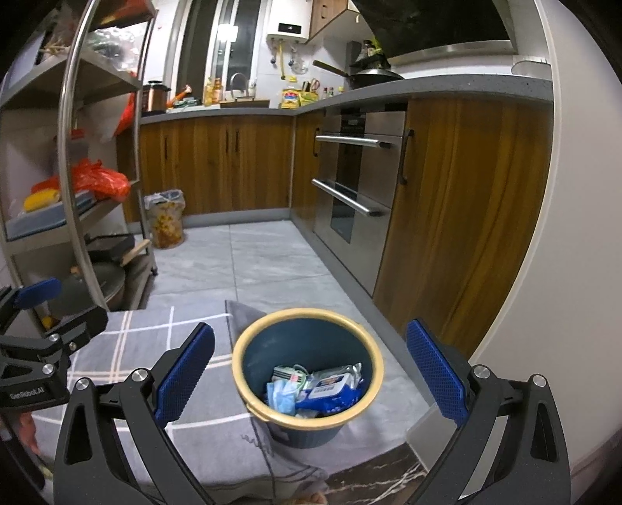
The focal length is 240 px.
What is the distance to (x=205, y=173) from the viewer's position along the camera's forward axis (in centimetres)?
136.3

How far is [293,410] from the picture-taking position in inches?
17.44

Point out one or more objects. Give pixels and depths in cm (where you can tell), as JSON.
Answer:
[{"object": "window", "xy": [233, 42]}, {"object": "trash", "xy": [318, 389], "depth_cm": 44.8}, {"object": "blue bin", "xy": [306, 368], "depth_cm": 54.7}, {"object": "metal shelf rack", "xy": [63, 155]}, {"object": "grey counter", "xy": [466, 87], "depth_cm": 30.4}, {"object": "steel oven", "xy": [357, 170], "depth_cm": 79.2}]

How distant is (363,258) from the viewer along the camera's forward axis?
32.73 inches

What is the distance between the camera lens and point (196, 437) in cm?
24.6

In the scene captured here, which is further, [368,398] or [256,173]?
[256,173]

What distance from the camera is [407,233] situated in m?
0.596

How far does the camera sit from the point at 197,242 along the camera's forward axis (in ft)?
4.354

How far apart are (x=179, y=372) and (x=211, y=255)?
1.244 m

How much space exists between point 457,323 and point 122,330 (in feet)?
2.475

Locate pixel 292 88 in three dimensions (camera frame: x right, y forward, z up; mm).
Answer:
(-154, 1554, 1335)

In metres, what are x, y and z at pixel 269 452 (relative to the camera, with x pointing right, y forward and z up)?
(-0.060, 0.253, -0.278)

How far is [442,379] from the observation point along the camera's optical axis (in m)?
0.071

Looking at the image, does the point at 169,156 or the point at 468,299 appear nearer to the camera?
the point at 468,299

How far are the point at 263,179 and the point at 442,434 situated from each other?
5.220 ft

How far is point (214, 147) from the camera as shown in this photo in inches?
51.27

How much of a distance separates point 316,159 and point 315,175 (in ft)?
0.286

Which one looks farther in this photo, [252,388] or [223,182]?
[223,182]
